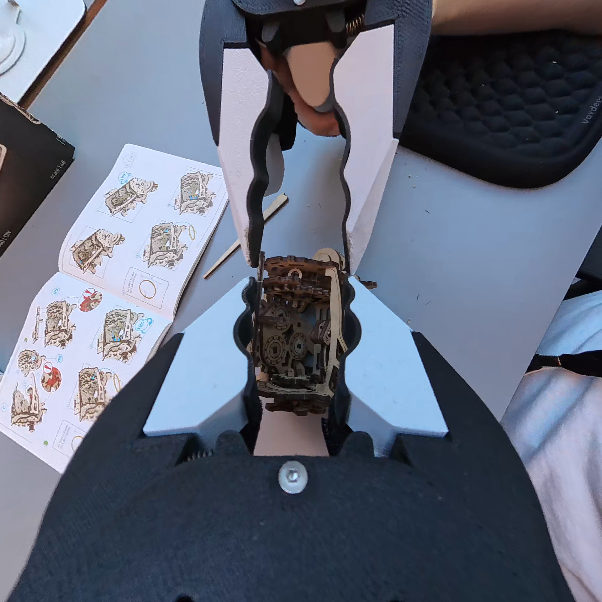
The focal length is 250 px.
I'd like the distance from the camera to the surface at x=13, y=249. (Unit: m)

About 0.271 meters from the camera.

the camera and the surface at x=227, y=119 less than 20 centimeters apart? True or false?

true

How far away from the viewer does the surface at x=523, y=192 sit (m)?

It's about 0.196 meters away.

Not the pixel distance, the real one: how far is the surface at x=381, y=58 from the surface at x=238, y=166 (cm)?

My estimate is 7.6 centimeters.

